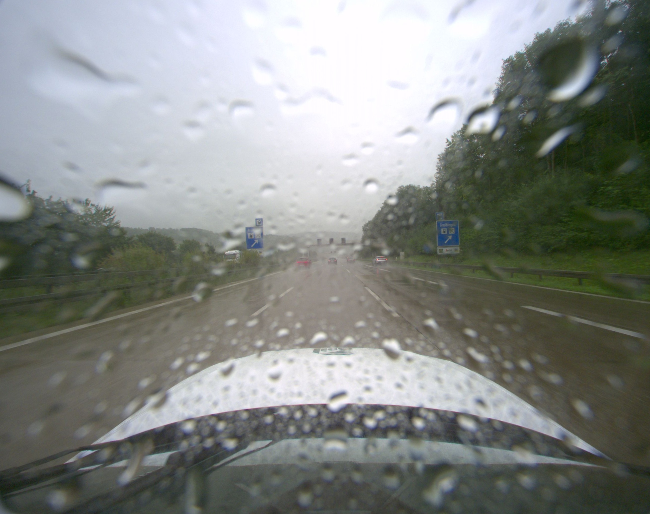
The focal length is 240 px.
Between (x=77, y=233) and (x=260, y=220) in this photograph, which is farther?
(x=77, y=233)

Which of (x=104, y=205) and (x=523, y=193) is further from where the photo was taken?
(x=104, y=205)

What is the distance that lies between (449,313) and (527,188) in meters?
17.8

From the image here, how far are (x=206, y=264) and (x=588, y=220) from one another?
22026mm

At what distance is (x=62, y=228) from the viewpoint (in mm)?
27134

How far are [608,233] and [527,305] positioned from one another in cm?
1068

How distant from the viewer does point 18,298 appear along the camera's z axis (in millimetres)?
6348

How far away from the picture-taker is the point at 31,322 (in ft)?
18.4

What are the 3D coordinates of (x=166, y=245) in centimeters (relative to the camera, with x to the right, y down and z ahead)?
(-2991, -185, 4464)

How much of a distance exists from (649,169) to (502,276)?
9.59 meters

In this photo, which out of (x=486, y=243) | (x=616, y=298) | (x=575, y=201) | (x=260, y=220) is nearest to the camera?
(x=616, y=298)

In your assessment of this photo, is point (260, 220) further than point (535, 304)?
Yes

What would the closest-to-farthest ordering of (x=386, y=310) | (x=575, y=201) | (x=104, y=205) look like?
(x=386, y=310) → (x=575, y=201) → (x=104, y=205)

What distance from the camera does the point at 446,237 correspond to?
86.9 ft

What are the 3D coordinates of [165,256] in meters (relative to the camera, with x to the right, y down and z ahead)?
(-8.69, 0.03, 12.86)

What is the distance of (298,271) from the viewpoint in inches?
1103

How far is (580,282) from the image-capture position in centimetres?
1230

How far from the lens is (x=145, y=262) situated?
12.0 meters

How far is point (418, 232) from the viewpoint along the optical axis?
27.5 metres

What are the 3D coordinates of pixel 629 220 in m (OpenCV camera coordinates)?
(15.33, -1.75, 12.42)

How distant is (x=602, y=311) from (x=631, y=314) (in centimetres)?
49

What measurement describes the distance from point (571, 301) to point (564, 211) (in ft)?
37.8

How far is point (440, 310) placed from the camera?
6.79m
